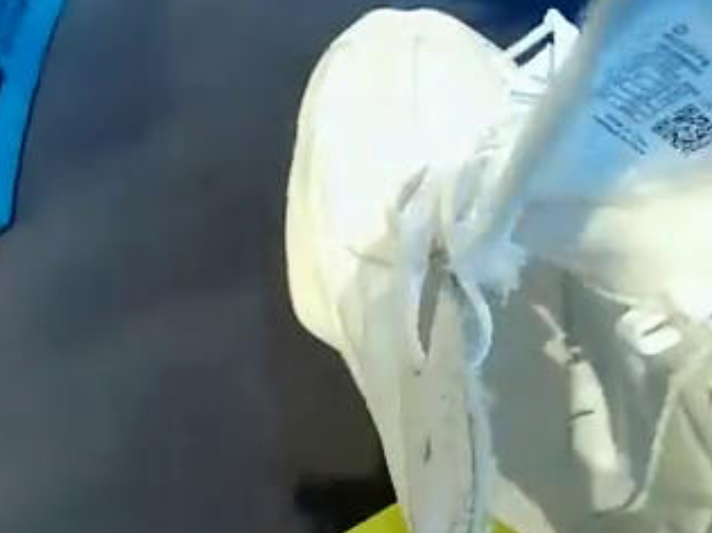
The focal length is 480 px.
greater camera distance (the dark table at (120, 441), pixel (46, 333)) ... pixel (46, 333)
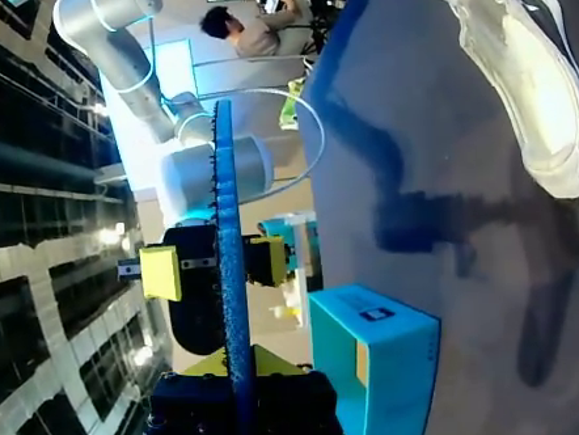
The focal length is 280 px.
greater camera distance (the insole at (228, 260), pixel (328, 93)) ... pixel (328, 93)
